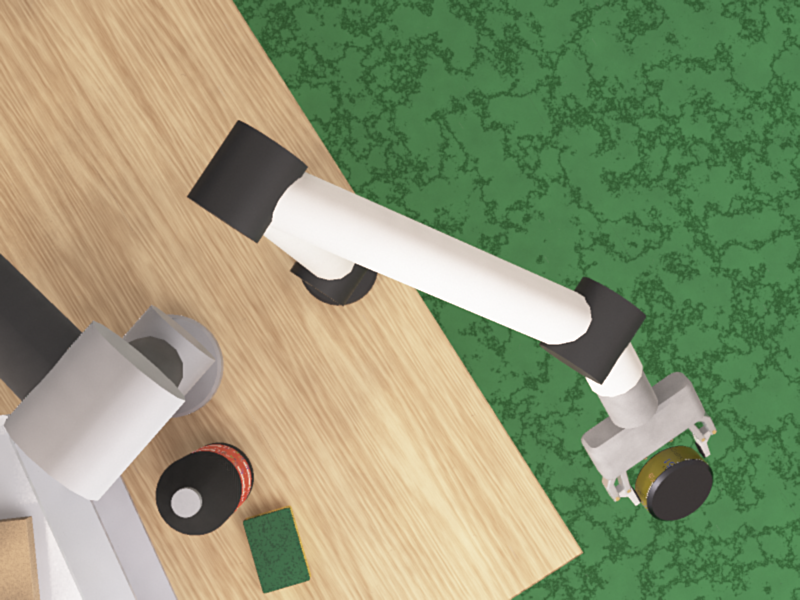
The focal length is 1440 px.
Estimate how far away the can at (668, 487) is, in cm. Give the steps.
Real size ≈ 8.2 cm
Endpoints: (646, 507), (702, 459)
Apparent size = √((702 - 646)² + (507 - 459)²) = 74 px
Distance = focal length × real size / apparent size = 1440 × 8.2 / 74 = 159.6 cm
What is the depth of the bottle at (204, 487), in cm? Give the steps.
Real size ≈ 8.4 cm
Endpoints: (177, 460), (231, 514)
Apparent size = √((231 - 177)² + (514 - 460)²) = 76 px
Distance = focal length × real size / apparent size = 1440 × 8.4 / 76 = 159.2 cm
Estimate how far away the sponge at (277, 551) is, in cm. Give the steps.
Real size ≈ 9.5 cm
Endpoints: (266, 512), (287, 586)
Apparent size = √((287 - 266)² + (586 - 512)²) = 77 px
Distance = focal length × real size / apparent size = 1440 × 9.5 / 77 = 177.7 cm
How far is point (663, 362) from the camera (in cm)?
276.7
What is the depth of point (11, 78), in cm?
183.8
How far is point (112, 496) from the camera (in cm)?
181.0
